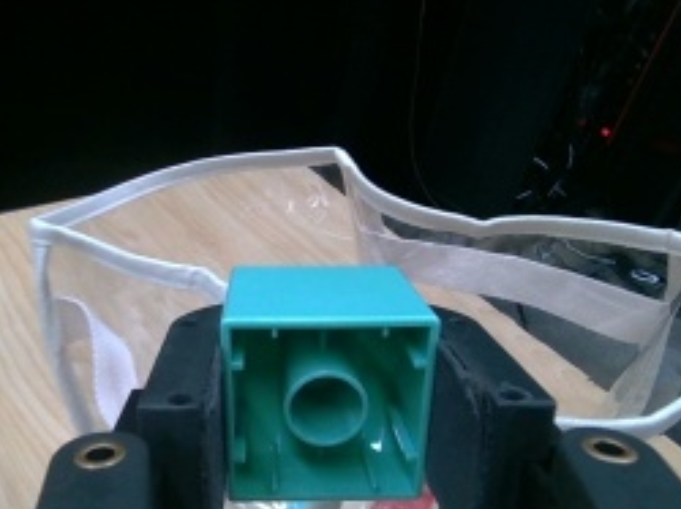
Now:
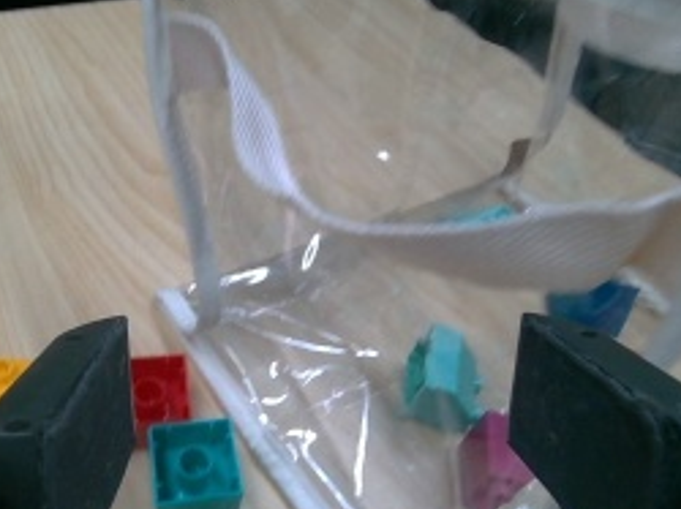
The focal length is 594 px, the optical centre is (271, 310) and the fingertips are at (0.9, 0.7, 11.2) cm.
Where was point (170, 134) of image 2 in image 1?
[61, 373]
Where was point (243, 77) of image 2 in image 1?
[104, 338]
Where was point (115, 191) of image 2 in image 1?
[44, 380]
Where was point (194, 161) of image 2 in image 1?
[79, 390]
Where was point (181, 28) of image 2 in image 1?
[63, 302]
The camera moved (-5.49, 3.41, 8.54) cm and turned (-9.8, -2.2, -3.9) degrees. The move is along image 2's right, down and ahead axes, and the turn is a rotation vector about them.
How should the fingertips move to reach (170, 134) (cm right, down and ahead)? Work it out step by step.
In image 1: (61, 373)
Lens distortion: small
Without the rotation = (61, 373) rotated by (9.8, 2.2, 3.9) degrees = (86, 258)
Parallax in y = 258 - 134 = 124 px
Pixels from centre = 258 - 310 = -52 px
Depth = (focal length * move down - pixels from centre * move ahead) / parallax = (594 * 3.41 - (-52) * 8.54) / 124 = (2025.54 - (-444.08)) / 124 = 2469.62 / 124 = 19.9 cm
Right of the camera = (x - centre x) * depth / focal length = (170 - 271) * 19.9 / 594 = -3.4 cm
Down from the camera = (y - centre y) * depth / focal length = (134 - 310) * 19.9 / 594 = -5.9 cm
From the fingertips = (right, down, depth) - fingertips = (-3.4, -5.9, 19.9) - (0.9, 0.7, 11.2) = (-4.3, -6.6, 8.7) cm
Between the fingers? no
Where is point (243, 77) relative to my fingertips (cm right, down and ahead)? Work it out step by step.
In image 1: (104, 338)
Lens distortion: small
Without the rotation = (104, 338) rotated by (9.8, 2.2, 3.9) degrees = (129, 226)
Parallax in y = 226 - 77 = 149 px
Pixels from centre = 226 - 310 = -84 px
Depth = (focal length * move down - pixels from centre * move ahead) / parallax = (594 * 3.41 - (-84) * 8.54) / 149 = (2025.54 - (-717.36)) / 149 = 2742.9 / 149 = 18.4 cm
Right of the camera = (x - centre x) * depth / focal length = (243 - 271) * 18.4 / 594 = -0.9 cm
Down from the camera = (y - centre y) * depth / focal length = (77 - 310) * 18.4 / 594 = -7.2 cm
From the fingertips = (right, down, depth) - fingertips = (-0.9, -7.2, 18.4) - (0.9, 0.7, 11.2) = (-1.8, -7.9, 7.2) cm
Between the fingers? no
